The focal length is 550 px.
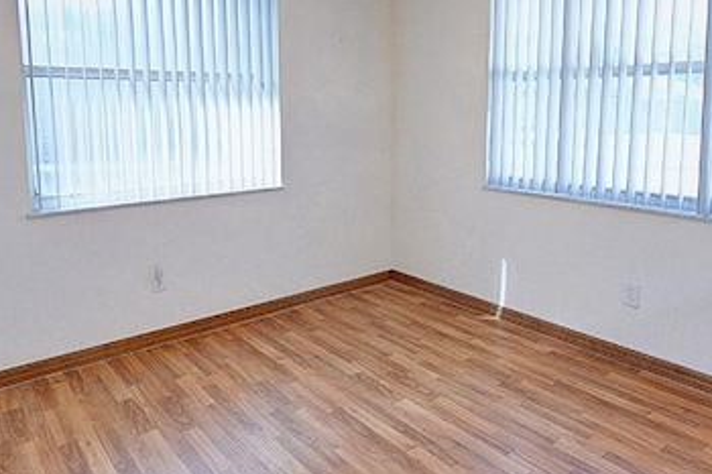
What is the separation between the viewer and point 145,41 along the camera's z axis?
2795 millimetres

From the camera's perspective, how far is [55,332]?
2802 millimetres

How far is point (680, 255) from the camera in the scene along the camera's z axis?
2.60m

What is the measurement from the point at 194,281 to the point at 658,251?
2476mm

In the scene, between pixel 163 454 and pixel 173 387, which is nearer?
pixel 163 454

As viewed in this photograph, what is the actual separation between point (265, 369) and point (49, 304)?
3.63ft

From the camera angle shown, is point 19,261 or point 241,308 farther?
point 241,308

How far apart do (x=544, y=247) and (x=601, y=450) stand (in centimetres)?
125

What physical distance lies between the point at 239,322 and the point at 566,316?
1924 millimetres

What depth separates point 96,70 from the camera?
8.77ft

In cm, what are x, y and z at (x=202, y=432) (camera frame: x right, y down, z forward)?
(-62, 78, 234)

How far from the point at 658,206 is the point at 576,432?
116 centimetres

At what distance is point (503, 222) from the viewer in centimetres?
338

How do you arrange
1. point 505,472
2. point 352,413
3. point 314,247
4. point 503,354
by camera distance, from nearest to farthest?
point 505,472
point 352,413
point 503,354
point 314,247

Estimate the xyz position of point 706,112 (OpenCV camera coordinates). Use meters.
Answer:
(1.57, -0.56, 2.38)

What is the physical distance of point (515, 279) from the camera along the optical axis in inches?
133

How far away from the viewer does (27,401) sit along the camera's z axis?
2569 mm

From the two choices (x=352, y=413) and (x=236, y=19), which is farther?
(x=236, y=19)

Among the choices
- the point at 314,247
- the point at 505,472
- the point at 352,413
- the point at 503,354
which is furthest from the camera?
the point at 314,247

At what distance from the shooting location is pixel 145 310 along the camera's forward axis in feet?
10.1

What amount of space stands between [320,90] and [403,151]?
2.66 feet

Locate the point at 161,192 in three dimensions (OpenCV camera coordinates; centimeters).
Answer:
(-108, -26, 303)

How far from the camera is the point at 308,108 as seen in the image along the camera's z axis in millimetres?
3497
